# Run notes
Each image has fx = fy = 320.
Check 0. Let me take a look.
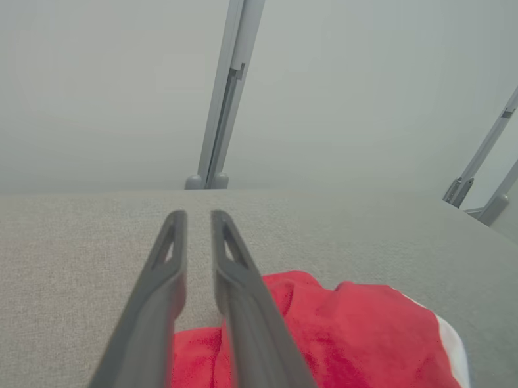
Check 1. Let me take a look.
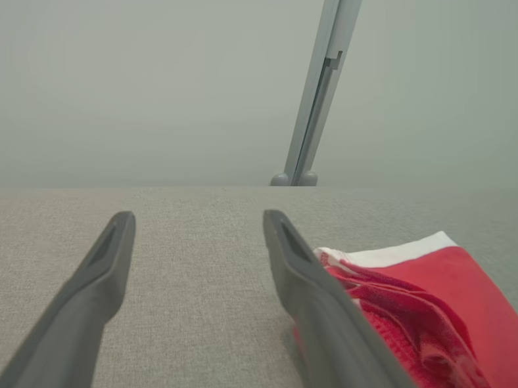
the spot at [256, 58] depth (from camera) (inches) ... 23.7
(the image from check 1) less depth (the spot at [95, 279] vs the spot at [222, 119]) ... spot at [95, 279]
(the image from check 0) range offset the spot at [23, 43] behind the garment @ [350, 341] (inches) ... 10.7
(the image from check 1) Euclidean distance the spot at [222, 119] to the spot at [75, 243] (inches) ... 17.1
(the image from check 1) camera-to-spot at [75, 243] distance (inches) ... 10.3
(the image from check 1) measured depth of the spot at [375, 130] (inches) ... 30.7
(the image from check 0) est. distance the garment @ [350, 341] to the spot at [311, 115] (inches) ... 28.0
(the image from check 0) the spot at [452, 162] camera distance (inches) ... 48.1
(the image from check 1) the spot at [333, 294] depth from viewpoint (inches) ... 3.0
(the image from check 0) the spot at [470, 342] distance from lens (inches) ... 12.9
